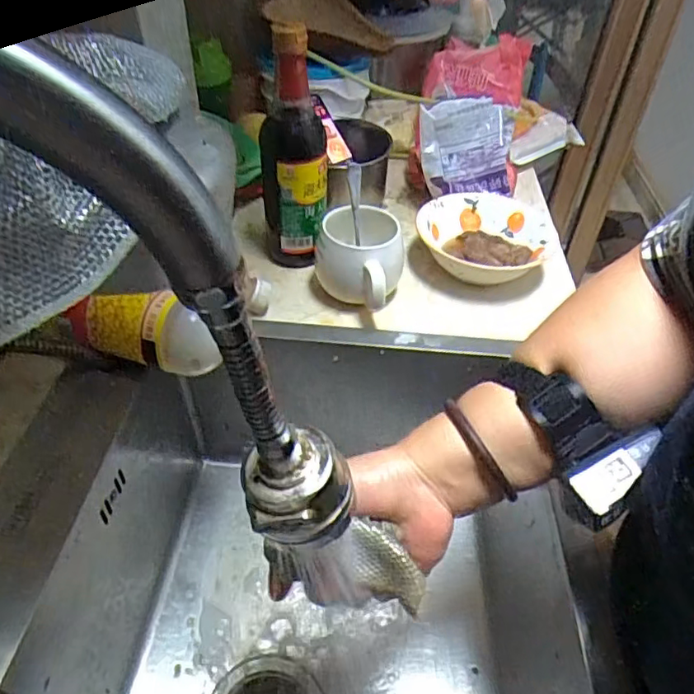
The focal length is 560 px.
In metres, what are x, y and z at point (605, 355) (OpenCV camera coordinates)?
(0.156, 0.005, 0.340)

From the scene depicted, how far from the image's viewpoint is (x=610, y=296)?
35.4 centimetres

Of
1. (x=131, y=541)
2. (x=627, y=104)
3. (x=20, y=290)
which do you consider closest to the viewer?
(x=20, y=290)

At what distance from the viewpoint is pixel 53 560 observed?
41.7cm

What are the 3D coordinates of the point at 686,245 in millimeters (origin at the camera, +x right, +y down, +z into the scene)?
(189, -57, 313)

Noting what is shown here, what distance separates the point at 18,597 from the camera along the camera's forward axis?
1.302 feet

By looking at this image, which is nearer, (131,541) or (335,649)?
(131,541)

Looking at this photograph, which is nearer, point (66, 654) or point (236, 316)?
point (236, 316)

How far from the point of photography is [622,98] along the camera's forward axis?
1.15m

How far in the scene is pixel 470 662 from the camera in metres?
0.53

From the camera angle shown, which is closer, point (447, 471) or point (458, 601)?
point (447, 471)

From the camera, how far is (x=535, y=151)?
2.643ft

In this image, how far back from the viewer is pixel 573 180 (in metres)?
1.27

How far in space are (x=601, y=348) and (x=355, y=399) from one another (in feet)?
1.01

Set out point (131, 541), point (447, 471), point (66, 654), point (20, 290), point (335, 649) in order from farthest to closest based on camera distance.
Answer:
1. point (335, 649)
2. point (131, 541)
3. point (66, 654)
4. point (447, 471)
5. point (20, 290)

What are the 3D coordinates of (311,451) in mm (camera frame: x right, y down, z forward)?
(-16, 48, 260)

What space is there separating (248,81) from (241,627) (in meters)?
0.63

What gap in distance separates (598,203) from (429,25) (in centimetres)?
66.0

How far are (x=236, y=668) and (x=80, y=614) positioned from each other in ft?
0.54

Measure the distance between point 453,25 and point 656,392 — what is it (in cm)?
74.8

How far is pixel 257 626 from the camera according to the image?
1.806ft

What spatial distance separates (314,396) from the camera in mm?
609

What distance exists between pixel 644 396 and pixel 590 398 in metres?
0.03
